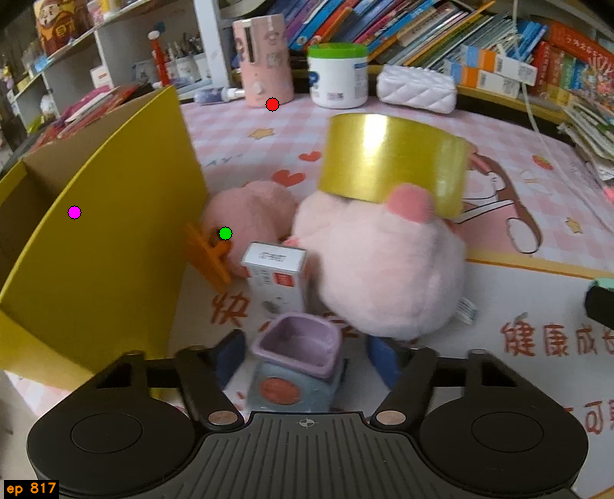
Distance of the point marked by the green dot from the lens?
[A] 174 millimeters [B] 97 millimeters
A
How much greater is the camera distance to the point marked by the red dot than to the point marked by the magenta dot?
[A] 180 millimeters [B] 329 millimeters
B
